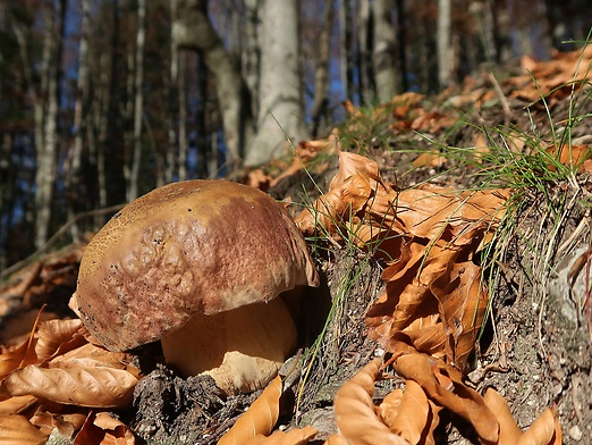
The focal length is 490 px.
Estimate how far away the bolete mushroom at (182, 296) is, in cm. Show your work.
Opposite edges: (80, 259), (297, 339)
Physical size: about 11.7 cm
Apparent size = sqrt((297 - 80)^2 + (339 - 259)^2) = 231 px
Depth = focal length * physical size / apparent size = 490 * 11.7 / 231 = 24.8 cm
